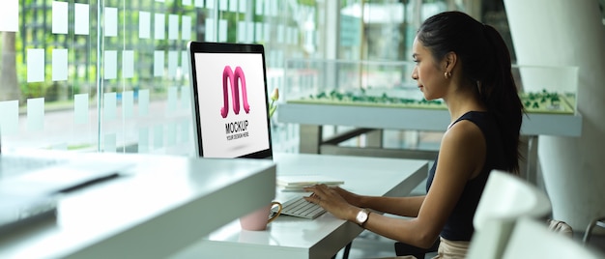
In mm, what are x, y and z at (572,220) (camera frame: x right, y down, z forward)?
(1867, 631, 5844)

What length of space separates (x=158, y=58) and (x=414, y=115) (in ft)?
5.99

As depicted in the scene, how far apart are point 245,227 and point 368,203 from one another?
20.5 inches

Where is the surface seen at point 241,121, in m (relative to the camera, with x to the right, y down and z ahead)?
(-0.17, -0.02, 2.40)

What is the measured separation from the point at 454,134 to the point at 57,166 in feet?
3.88

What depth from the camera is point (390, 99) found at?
5.34m

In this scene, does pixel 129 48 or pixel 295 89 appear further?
pixel 295 89

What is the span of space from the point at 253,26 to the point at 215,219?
4.56 m

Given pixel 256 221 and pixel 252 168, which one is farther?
pixel 256 221

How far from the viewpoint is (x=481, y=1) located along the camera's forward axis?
8.14m

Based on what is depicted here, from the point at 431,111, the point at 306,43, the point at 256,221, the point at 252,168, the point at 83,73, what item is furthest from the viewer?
the point at 306,43

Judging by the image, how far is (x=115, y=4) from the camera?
336 cm

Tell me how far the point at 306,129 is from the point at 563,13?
1.88m

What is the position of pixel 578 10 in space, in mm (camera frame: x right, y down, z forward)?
(1815, -785, 5562)

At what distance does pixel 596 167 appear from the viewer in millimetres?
5754

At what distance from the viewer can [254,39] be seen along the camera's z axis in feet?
18.4

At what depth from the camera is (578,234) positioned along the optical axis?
5715mm

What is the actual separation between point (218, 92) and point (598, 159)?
4.14 m

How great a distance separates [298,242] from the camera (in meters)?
1.89

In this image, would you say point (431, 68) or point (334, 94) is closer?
point (431, 68)

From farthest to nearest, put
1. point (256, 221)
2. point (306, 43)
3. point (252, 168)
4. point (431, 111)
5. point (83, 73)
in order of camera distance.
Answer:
1. point (306, 43)
2. point (431, 111)
3. point (83, 73)
4. point (256, 221)
5. point (252, 168)

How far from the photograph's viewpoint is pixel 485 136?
2.18 m

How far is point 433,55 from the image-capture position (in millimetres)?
2277
